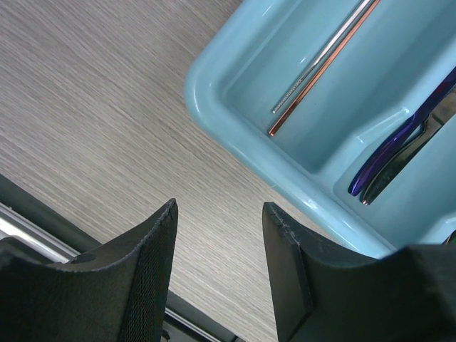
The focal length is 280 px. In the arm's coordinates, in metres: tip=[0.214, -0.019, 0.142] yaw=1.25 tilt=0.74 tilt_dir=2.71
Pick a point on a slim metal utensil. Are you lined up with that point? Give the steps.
Slim metal utensil: at (361, 16)
Where the gripper would land, going straight down: (210, 171)
Error right in the picture ≈ 0.141 m
Error up in the picture ≈ 0.148 m
Picture right, in the arm's axes = (cos(yaw), sin(yaw)) = (cos(1.25), sin(1.25)) = (0.315, 0.949)
Picture up, in the arm's axes = (-sin(yaw), cos(yaw)) = (-0.949, 0.315)
Move = error right · picture right + error up · picture up = 0.141 · (0.315, 0.949) + 0.148 · (-0.949, 0.315) = (-0.096, 0.180) m
New position = tip + move = (0.214, -0.019) + (-0.096, 0.180) = (0.118, 0.161) m
Length of the move = √((-0.096)² + 0.180²) = 0.204 m
Lined up (within 0.02 m)? 0.204 ≥ 0.02, so no
